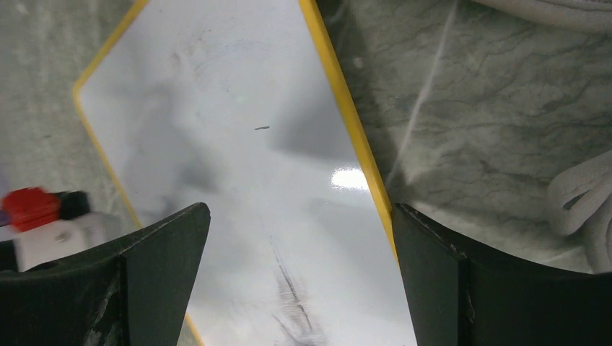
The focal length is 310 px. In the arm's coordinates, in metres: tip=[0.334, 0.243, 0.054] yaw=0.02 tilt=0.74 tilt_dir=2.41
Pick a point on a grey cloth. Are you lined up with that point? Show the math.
Grey cloth: pixel (576, 18)
Where the gripper would land if lowered straight down: (334, 186)
Error right in the picture ≈ 0.087 m
Error up in the picture ≈ 0.082 m
Picture right, in the arm's axes = (cos(yaw), sin(yaw)) = (cos(0.02), sin(0.02)) = (1.000, 0.020)
Picture up, in the arm's axes = (-sin(yaw), cos(yaw)) = (-0.020, 1.000)
Move = error right × picture right + error up × picture up = 0.087 × (1.000, 0.020) + 0.082 × (-0.020, 1.000) = (0.085, 0.084) m
Target = tip + move = (0.334, 0.243) + (0.085, 0.084) = (0.419, 0.327) m
Distance to move = √(0.085² + 0.084²) = 0.120 m
Lined up (within 0.02 m)? 0.120 ≥ 0.02, so no
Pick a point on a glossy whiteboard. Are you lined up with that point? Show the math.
Glossy whiteboard: pixel (207, 101)
Where the gripper would land if lowered straight down: (334, 186)
Error right in the picture ≈ -0.096 m
Error up in the picture ≈ 0.039 m
Picture right, in the arm's axes = (cos(yaw), sin(yaw)) = (cos(0.02), sin(0.02)) = (1.000, 0.020)
Picture up, in the arm's axes = (-sin(yaw), cos(yaw)) = (-0.020, 1.000)
Move = error right × picture right + error up × picture up = -0.096 × (1.000, 0.020) + 0.039 × (-0.020, 1.000) = (-0.097, 0.037) m
Target = tip + move = (0.334, 0.243) + (-0.097, 0.037) = (0.237, 0.280) m
Distance to move = √((-0.097)² + 0.037²) = 0.104 m
Lined up (within 0.02 m)? 0.104 ≥ 0.02, so no
